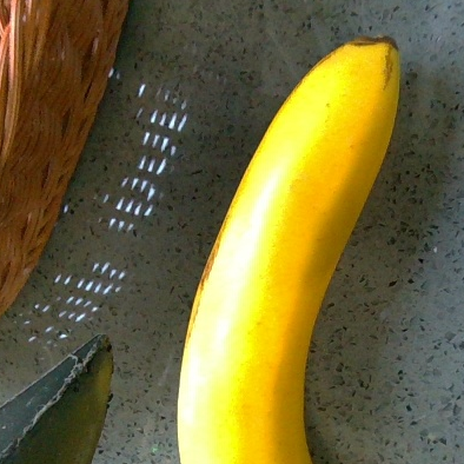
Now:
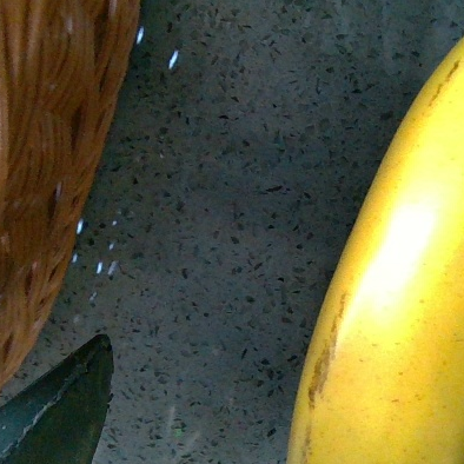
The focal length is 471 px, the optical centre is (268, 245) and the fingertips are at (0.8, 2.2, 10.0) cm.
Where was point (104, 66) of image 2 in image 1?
[87, 86]
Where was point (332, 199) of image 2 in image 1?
[234, 178]
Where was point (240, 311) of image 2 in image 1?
[171, 258]
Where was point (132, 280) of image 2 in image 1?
[98, 239]
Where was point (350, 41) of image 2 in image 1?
[248, 76]
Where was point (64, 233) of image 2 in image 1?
[52, 201]
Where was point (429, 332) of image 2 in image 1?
[267, 244]
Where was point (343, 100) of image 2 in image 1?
[242, 113]
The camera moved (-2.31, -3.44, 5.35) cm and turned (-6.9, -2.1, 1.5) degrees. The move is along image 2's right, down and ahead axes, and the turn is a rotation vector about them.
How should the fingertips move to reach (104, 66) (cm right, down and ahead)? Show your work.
Same point in image 1: (87, 86)
Lens distortion: small
With the camera's turn undone = (87, 86) rotated by (6.9, 2.1, -1.5) degrees = (93, 27)
Parallax in y = 27 - 66 = -39 px
Pixels from centre = 27 - 245 = -218 px
Depth = (focal length * move down - pixels from centre * move ahead) / parallax = (471 * (-3.44) - (-218) * 5.35) / (-39) = (-1620.24 - (-1166.3)) / (-39) = -453.94 / (-39) = 11.6 cm
Right of the camera = (x - centre x) * depth / focal length = (104 - 268) * 11.6 / 471 = -4.0 cm
Down from the camera = (y - centre y) * depth / focal length = (66 - 245) * 11.6 / 471 = -4.4 cm
From the fingertips = (right, down, depth) - fingertips = (-4.0, -4.4, 11.6) - (0.8, 2.2, 10.0) = (-4.8, -6.6, 1.6) cm
If I closed now, would that point be between the fingertips? no
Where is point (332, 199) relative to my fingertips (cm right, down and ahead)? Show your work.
Same point in image 1: (234, 178)
Lens distortion: small
With the camera's turn undone = (234, 178) rotated by (6.9, 2.1, -1.5) degrees = (248, 120)
Parallax in x = 248 - 332 = -84 px
Pixels from centre = 248 - 268 = -20 px
Depth = (focal length * move right - pixels from centre * move ahead) / parallax = (471 * (-2.31) - (-20) * 5.35) / (-84) = (-1088.01 - (-107)) / (-84) = -981.01 / (-84) = 11.7 cm
Right of the camera = (x - centre x) * depth / focal length = (332 - 268) * 11.7 / 471 = 1.6 cm
Down from the camera = (y - centre y) * depth / focal length = (199 - 245) * 11.7 / 471 = -1.1 cm
From the fingertips = (right, down, depth) - fingertips = (1.6, -1.1, 11.7) - (0.8, 2.2, 10.0) = (0.8, -3.3, 1.7) cm
If I closed now, would that point be between the fingertips? no
